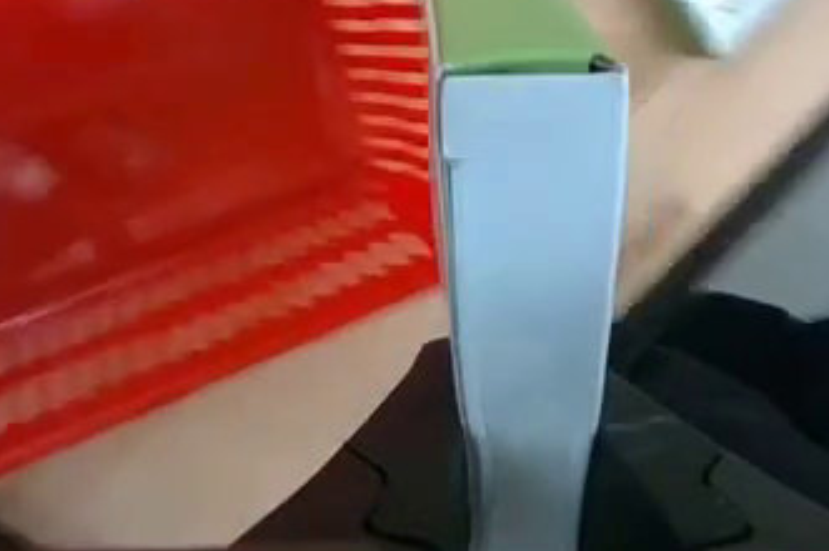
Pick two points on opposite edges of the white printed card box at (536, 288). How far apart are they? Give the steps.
Real span ~ 1.4 cm
Endpoints: (448, 293), (613, 284)
Span in the image = sqrt((613 - 448)**2 + (293 - 284)**2) = 165 px
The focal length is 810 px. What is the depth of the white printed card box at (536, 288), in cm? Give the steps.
Depth = focal length * real span / span in the image = 810 * 1.4 / 165 = 6.9 cm
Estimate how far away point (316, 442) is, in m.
0.30
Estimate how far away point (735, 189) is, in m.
0.35
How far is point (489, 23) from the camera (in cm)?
7.4
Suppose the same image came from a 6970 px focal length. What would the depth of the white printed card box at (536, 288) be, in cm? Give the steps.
Depth = focal length * real span / span in the image = 6970 * 1.4 / 165 = 59.1 cm
